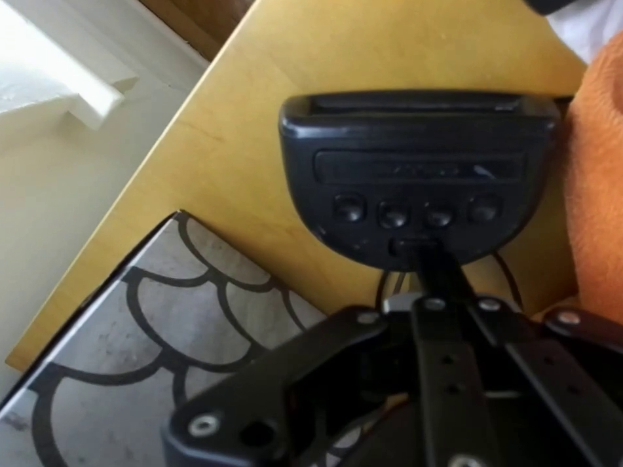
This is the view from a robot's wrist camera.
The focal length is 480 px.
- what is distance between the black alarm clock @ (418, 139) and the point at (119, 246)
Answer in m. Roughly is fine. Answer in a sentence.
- The segment joining the black alarm clock @ (418, 139) and the point at (119, 246) has a length of 0.15 meters.
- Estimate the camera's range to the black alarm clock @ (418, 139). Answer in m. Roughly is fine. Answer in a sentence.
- Relative to the camera, the black alarm clock @ (418, 139) sits at a depth of 0.15 meters.
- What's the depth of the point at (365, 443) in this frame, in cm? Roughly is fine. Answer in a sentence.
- Seen from the camera, the point at (365, 443) lies at a depth of 8 centimeters.
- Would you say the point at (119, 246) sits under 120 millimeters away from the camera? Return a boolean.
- False
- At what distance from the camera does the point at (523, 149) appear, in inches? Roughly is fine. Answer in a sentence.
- The z-distance from the camera to the point at (523, 149) is 6 inches.
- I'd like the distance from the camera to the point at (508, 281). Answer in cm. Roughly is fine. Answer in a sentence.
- From the viewpoint of this photo, the point at (508, 281) is 22 centimeters away.
